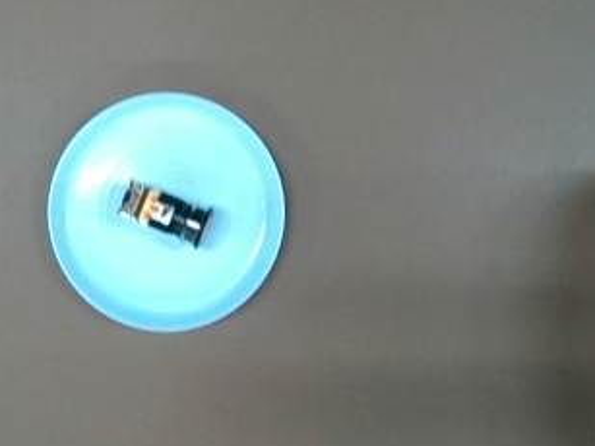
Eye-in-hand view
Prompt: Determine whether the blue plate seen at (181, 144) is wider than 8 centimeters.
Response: Yes.

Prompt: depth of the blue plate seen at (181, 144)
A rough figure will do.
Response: Roughly 60 centimeters.

